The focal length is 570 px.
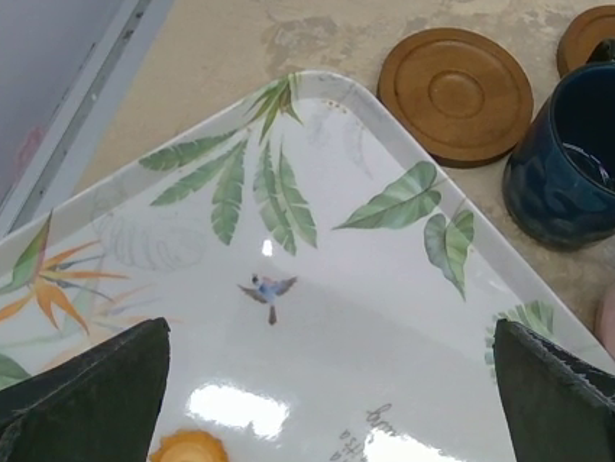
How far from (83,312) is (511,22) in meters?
0.361

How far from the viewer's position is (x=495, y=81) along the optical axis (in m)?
0.389

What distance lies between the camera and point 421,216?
35.2 centimetres

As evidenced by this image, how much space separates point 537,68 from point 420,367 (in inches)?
9.56

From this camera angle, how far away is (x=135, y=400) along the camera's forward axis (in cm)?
12.8

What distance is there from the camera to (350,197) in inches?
13.96

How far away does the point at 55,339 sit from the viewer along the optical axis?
317 millimetres

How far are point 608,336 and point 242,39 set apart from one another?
0.308 m

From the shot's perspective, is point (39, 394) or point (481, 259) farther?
point (481, 259)

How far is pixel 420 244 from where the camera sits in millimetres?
344

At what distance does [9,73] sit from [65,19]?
0.062m

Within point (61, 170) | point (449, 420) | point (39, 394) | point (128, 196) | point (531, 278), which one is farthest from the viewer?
point (61, 170)

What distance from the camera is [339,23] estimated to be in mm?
413

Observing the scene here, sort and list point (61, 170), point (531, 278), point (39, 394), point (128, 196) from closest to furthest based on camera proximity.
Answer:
point (39, 394) < point (531, 278) < point (128, 196) < point (61, 170)

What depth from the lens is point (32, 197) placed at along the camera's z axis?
375mm

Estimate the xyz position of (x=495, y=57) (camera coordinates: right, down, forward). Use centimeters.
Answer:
(13.5, -12.5, 39.5)

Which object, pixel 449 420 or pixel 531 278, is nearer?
pixel 449 420

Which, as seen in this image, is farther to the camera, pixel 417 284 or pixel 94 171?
pixel 94 171

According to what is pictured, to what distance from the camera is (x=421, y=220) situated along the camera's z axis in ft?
1.149

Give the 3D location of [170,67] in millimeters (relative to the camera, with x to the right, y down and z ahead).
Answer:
(-92, -111, 393)

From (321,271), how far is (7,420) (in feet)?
0.832

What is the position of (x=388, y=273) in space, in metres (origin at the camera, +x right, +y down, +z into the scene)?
(0.049, 0.025, 0.336)

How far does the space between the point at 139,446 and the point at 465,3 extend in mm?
404
